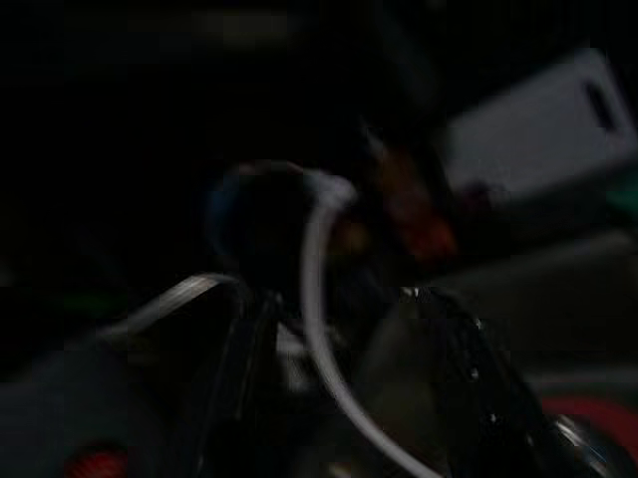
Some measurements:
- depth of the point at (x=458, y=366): 7 cm
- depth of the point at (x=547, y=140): 68 cm
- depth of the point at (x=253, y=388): 7 cm
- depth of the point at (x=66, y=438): 26 cm
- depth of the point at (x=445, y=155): 79 cm
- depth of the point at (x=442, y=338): 8 cm
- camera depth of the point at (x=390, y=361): 54 cm
